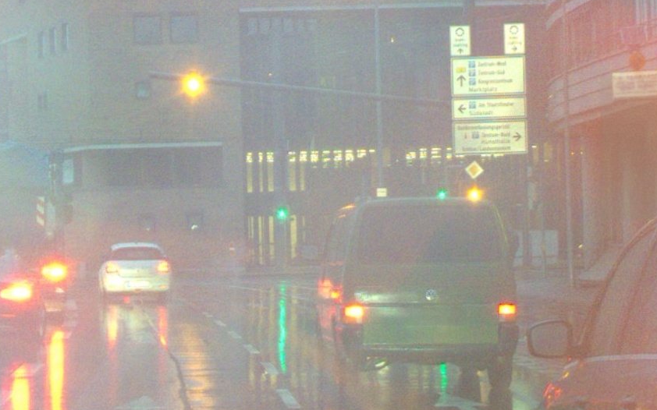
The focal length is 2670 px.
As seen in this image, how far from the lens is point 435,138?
79.7m

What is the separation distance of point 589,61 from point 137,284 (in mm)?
19378

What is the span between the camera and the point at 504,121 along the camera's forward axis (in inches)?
3129

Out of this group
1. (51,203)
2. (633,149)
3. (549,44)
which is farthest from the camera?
(549,44)

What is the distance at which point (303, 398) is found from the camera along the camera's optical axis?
79448 mm

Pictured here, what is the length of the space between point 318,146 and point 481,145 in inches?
189

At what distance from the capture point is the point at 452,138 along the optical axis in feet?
261

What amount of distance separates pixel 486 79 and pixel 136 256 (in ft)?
57.3

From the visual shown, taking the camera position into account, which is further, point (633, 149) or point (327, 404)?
point (327, 404)

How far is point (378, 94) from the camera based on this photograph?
79613 mm

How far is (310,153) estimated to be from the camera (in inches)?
3143

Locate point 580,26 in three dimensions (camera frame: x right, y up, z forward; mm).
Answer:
(7426, 5206, 79205)

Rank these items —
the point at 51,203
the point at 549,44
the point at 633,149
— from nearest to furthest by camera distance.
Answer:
the point at 633,149
the point at 51,203
the point at 549,44

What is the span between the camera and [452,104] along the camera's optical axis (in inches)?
3132

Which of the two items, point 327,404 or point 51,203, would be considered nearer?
point 51,203

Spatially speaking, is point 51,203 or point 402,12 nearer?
point 51,203

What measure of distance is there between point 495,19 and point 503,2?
0.55 m

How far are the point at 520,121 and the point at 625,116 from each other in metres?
24.6

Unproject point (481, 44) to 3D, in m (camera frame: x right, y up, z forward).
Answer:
(4.54, 4.71, 79.59)

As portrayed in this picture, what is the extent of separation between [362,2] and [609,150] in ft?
83.7

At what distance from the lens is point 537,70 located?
79.4 meters

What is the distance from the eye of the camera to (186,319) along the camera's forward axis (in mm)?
65734

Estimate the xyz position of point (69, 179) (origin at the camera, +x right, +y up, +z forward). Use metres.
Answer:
(-5.09, 0.50, 52.39)
